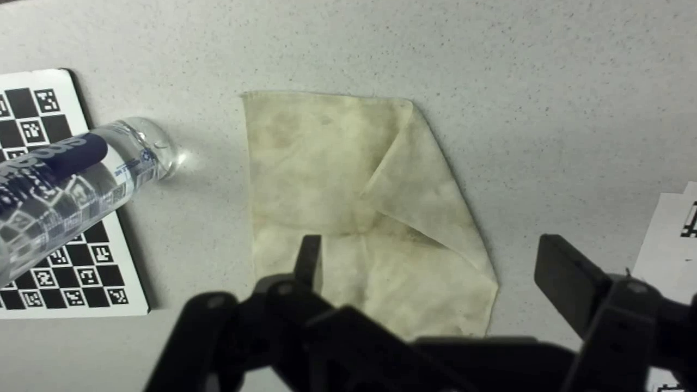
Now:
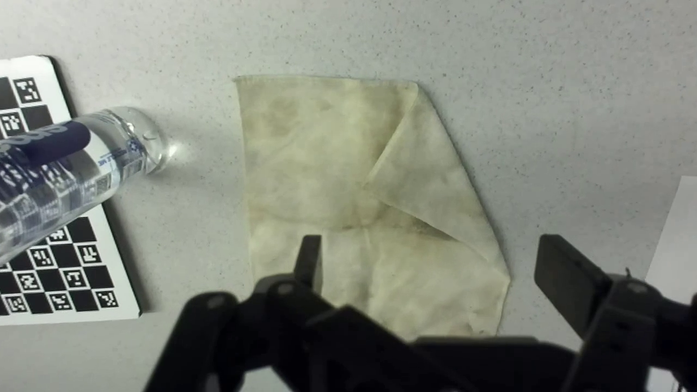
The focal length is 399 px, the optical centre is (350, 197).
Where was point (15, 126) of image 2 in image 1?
[35, 133]
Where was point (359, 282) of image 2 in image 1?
[355, 285]
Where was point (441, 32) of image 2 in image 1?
[435, 55]
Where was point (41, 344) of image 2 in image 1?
[54, 337]
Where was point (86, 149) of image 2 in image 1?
[103, 161]
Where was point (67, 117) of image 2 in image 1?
[85, 128]
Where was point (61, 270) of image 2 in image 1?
[75, 268]
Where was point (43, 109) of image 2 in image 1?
[62, 118]
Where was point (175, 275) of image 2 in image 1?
[182, 275]
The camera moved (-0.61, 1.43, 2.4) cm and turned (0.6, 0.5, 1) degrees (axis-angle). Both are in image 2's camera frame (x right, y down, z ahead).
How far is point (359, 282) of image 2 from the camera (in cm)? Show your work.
In image 1: (355, 285)
Lens distortion: small
Without the rotation = (355, 285) rotated by (-0.6, -0.5, -1) degrees = (353, 289)
Shift in y = 289 − 282 = 7 px, too small to triangulate
Depth by eye ≈ 45.2 cm
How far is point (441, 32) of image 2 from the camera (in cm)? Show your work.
In image 1: (435, 55)
Lens distortion: small
Without the rotation = (435, 55) rotated by (-0.6, -0.5, -1) degrees = (429, 59)
Shift in y = 59 − 32 = 27 px
Pixels from centre = 59 − 197 = -138 px
Depth = (focal length × move down − pixels from centre × move ahead) ÷ shift = (399 × 1.43 − (-138) × 2.4) ÷ 27 = (570.57 − (-331.2)) ÷ 27 = 901.77 ÷ 27 = 33.4 cm
